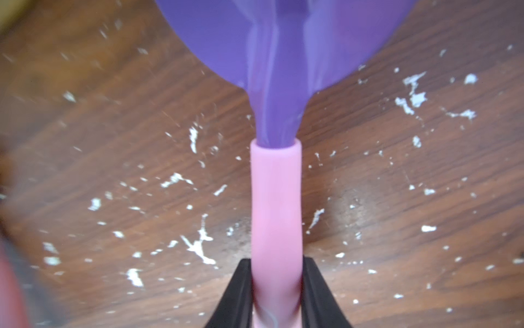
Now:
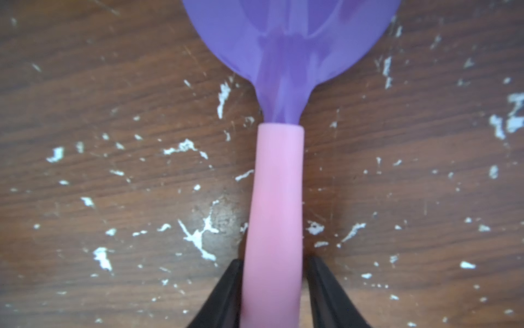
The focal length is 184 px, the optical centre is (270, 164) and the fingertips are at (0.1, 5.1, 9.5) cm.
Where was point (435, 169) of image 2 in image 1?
[366, 151]
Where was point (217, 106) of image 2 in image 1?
[190, 145]
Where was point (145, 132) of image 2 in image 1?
[147, 175]
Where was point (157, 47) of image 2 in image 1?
[146, 116]
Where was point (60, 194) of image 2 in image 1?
[100, 232]
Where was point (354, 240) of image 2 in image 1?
[319, 225]
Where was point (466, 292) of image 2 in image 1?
[438, 255]
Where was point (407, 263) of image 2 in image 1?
[371, 237]
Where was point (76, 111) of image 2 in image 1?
[103, 171]
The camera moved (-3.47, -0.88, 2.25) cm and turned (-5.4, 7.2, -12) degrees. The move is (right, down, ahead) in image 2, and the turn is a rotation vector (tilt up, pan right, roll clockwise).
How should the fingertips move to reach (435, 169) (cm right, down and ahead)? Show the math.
In image 1: (366, 151)
Lens distortion: small
Without the rotation = (366, 151) rotated by (5.4, -7.2, 12) degrees = (341, 152)
Parallax in x = 341 - 435 = -94 px
Pixels from centre = 341 - 270 = 71 px
Depth = (focal length * move right - pixels from centre * move ahead) / parallax = (184 * (-3.47) - 71 * 2.25) / (-94) = (-638.48 - 159.75) / (-94) = -798.23 / (-94) = 8.5 cm
Right of the camera = (x - centre x) * depth / focal length = (435 - 270) * 8.5 / 184 = 7.6 cm
Down from the camera = (y - centre y) * depth / focal length = (169 - 164) * 8.5 / 184 = 0.2 cm
From the fingertips = (right, down, depth) - fingertips = (7.6, 0.2, 8.5) - (0.1, 5.1, 9.5) = (7.5, -4.9, -1.0) cm
Between the fingers? no
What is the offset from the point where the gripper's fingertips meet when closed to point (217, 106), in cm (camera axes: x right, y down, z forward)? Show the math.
In image 1: (190, 145)
Lens distortion: small
Without the rotation = (190, 145) rotated by (5.4, -7.2, 12) degrees = (167, 105)
Parallax in x = 167 - 217 = -50 px
Pixels from centre = 167 - 270 = -103 px
Depth = (focal length * move right - pixels from centre * move ahead) / parallax = (184 * (-3.47) - (-103) * 2.25) / (-50) = (-638.48 - (-231.75)) / (-50) = -406.73 / (-50) = 8.1 cm
Right of the camera ~ -2.3 cm
Down from the camera ~ -2.4 cm
From the fingertips = (right, down, depth) - fingertips = (-2.3, -2.4, 8.1) - (0.1, 5.1, 9.5) = (-2.4, -7.5, -1.4) cm
Between the fingers? no
